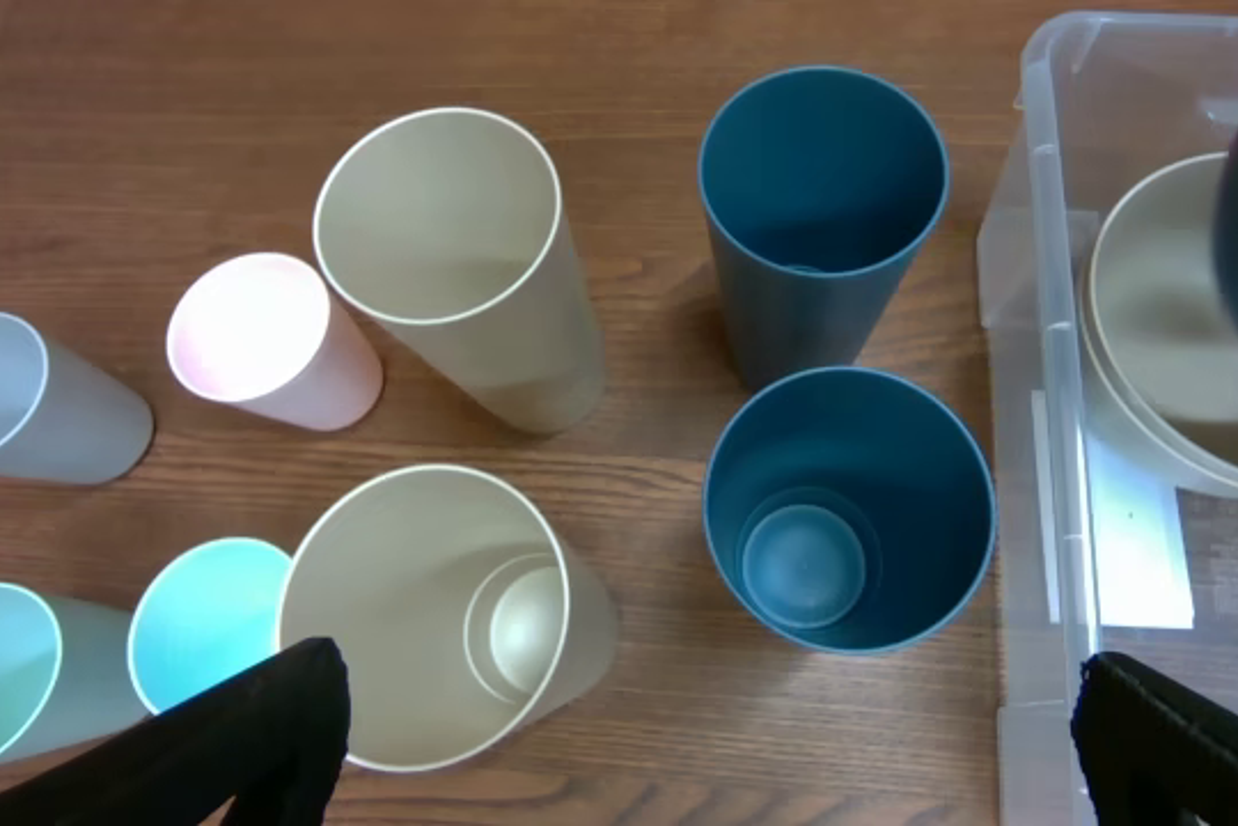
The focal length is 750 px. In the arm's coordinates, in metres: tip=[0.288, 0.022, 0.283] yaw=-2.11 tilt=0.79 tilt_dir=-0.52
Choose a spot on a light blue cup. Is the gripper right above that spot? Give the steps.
Light blue cup: at (202, 622)
Where the gripper would land: (727, 675)
Error right in the picture ≈ -0.238 m
Error up in the picture ≈ 0.018 m
Picture right, in the arm's axes = (cos(yaw), sin(yaw)) = (cos(-2.11), sin(-2.11)) = (-0.513, -0.858)
Picture up, in the arm's axes = (-sin(yaw), cos(yaw)) = (0.858, -0.513)
Move = error right × picture right + error up × picture up = -0.238 × (-0.513, -0.858) + 0.018 × (0.858, -0.513) = (0.138, 0.195) m
Goal = tip + move = (0.288, 0.022) + (0.138, 0.195) = (0.426, 0.217) m
Length of the move = √(0.138² + 0.195²) = 0.239 m
Lined up (within 0.02 m)? 0.239 ≥ 0.02, so no
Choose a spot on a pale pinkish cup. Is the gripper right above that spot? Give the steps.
Pale pinkish cup: at (269, 352)
Where the gripper would land: (727, 675)
Error right in the picture ≈ -0.227 m
Error up in the picture ≈ 0.147 m
Picture right, in the arm's axes = (cos(yaw), sin(yaw)) = (cos(-2.11), sin(-2.11)) = (-0.513, -0.858)
Picture up, in the arm's axes = (-sin(yaw), cos(yaw)) = (0.858, -0.513)
Move = error right × picture right + error up × picture up = -0.227 × (-0.513, -0.858) + 0.147 × (0.858, -0.513) = (0.243, 0.119) m
Goal = tip + move = (0.288, 0.022) + (0.243, 0.119) = (0.531, 0.141) m
Length of the move = √(0.243² + 0.119²) = 0.271 m
Lined up (within 0.02 m)? 0.271 ≥ 0.02, so no
